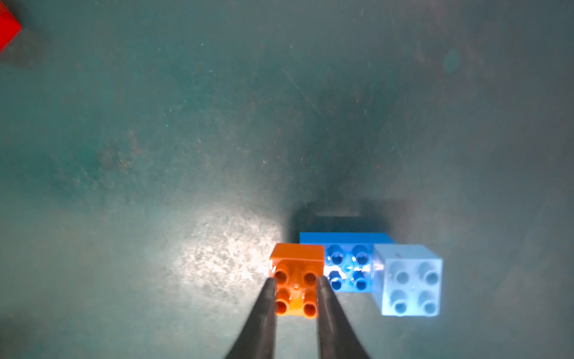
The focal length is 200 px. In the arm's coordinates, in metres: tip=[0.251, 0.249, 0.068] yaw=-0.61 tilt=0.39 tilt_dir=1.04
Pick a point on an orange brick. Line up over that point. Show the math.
Orange brick: pixel (296, 258)
Where the gripper would land: (290, 275)
Error right in the picture ~ 0.003 m
Error up in the picture ~ 0.007 m
Picture right, in the arm's axes = (cos(yaw), sin(yaw)) = (cos(-0.61), sin(-0.61)) = (0.820, -0.573)
Picture up, in the arm's axes = (-sin(yaw), cos(yaw)) = (0.573, 0.820)
Move = error right * picture right + error up * picture up = 0.003 * (0.820, -0.573) + 0.007 * (0.573, 0.820) = (0.006, 0.004) m
Goal = tip + move = (0.251, 0.249) + (0.006, 0.004) = (0.257, 0.253) m
Length of the move = sqrt(0.006**2 + 0.004**2) = 0.007 m
Lined up to begin with (within 0.02 m)? 0.007 < 0.02, so yes
